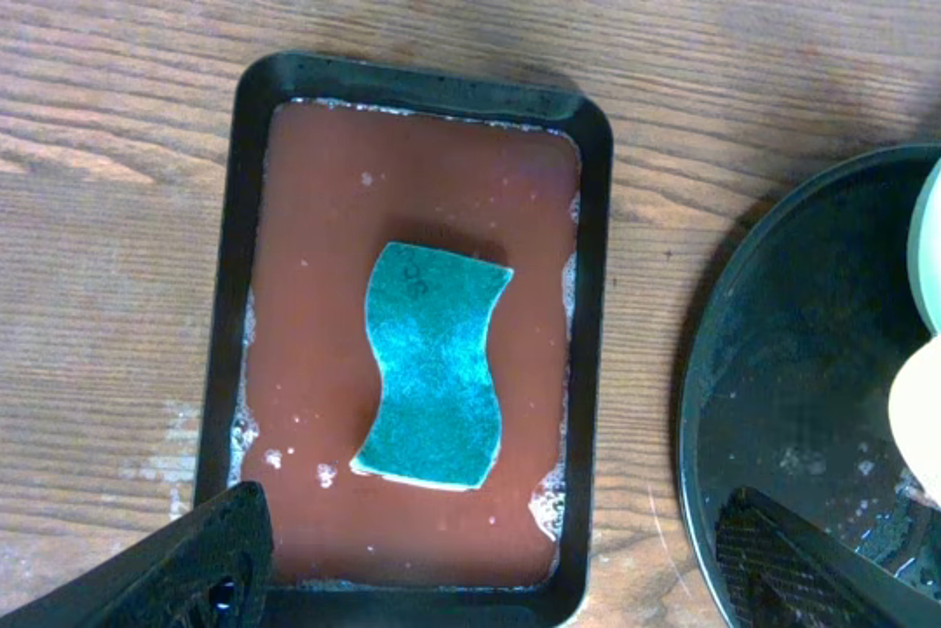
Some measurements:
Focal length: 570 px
Is the fingertip distance to the teal sponge @ (x=436, y=365) shorter than 0.29 m? Yes.
In the left-right direction, how far is the red-brown tray @ (x=298, y=227) from the fingers, in meters? 0.104 m left.
If the gripper moves 0.44 m in the direction it points, is it still short of the red-brown tray @ (x=298, y=227), or not? No.
